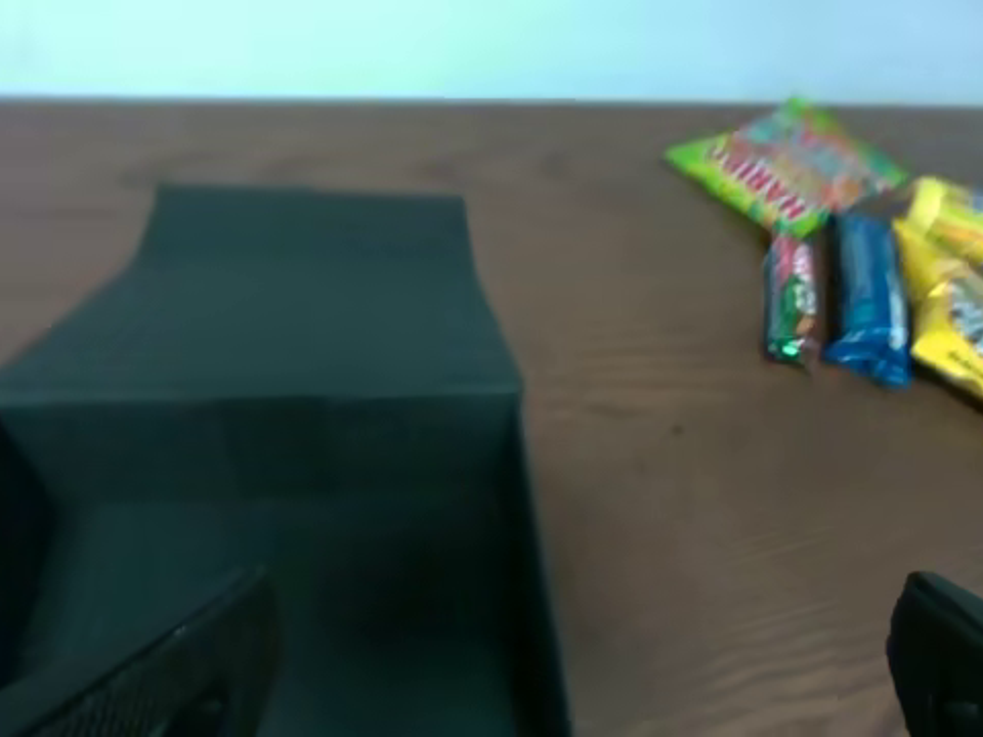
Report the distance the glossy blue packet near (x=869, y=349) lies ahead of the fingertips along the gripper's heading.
32.6 cm
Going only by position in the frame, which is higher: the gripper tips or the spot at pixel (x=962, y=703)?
the gripper tips
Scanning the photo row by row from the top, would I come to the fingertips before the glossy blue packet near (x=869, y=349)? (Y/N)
N
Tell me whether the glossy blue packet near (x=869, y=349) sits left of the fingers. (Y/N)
N
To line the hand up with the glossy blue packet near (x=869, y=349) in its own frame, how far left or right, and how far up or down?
18.9 cm right and 10.7 cm down
